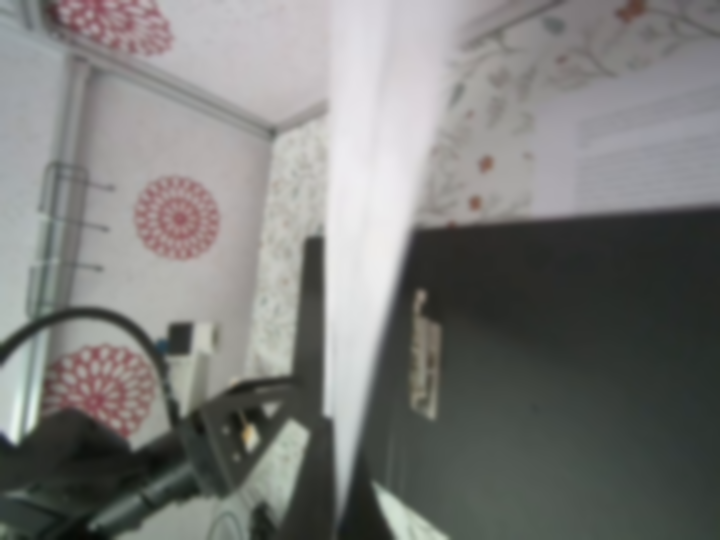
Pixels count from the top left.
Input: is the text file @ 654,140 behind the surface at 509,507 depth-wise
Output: No.
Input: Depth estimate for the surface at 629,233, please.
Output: About 0.250 m.
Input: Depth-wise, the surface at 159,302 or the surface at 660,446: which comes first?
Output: The surface at 660,446.
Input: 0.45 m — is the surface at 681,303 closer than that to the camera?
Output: Yes.
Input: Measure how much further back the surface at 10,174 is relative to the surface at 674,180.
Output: About 0.201 m.
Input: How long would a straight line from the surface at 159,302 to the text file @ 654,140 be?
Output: About 0.766 m.
